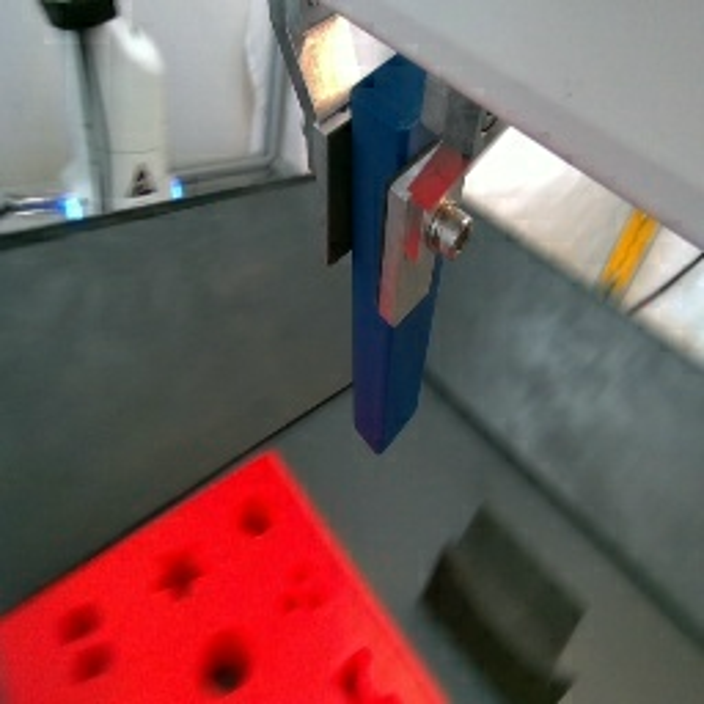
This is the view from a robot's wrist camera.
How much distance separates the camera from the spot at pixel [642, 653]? Roughly 44 cm.
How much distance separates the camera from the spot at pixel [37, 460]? Roughly 35 cm.
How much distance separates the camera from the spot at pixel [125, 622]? Roughly 31 cm.
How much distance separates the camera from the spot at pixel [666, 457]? Roughly 51 cm.
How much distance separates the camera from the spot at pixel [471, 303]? Roughly 64 cm.
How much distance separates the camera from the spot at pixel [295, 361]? Roughly 53 cm.
